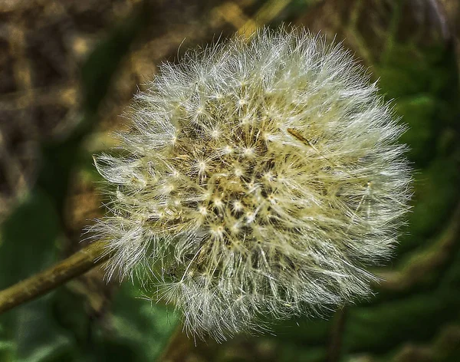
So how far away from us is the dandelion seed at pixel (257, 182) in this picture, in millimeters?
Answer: About 93 millimeters from the camera.
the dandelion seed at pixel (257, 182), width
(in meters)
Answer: That'd be about 0.042 meters.
